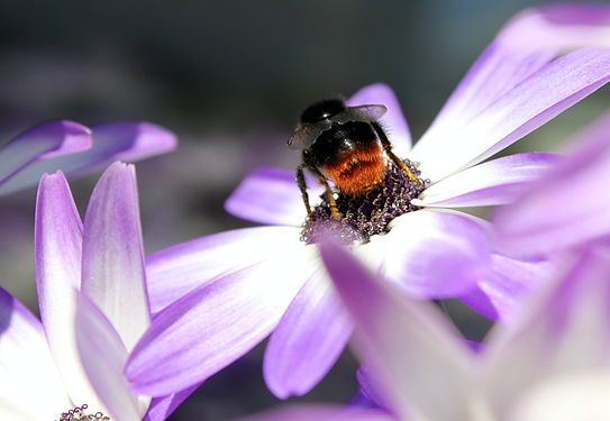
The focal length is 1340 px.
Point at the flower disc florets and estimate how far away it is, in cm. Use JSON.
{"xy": [366, 208], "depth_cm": 16.7}
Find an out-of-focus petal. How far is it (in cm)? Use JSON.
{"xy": [61, 280], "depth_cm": 14.7}
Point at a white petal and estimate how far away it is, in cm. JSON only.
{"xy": [117, 253], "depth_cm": 13.9}
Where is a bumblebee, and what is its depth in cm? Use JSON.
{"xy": [343, 149], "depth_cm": 16.8}
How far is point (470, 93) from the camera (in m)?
0.172
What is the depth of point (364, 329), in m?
0.108
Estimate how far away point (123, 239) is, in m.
0.140
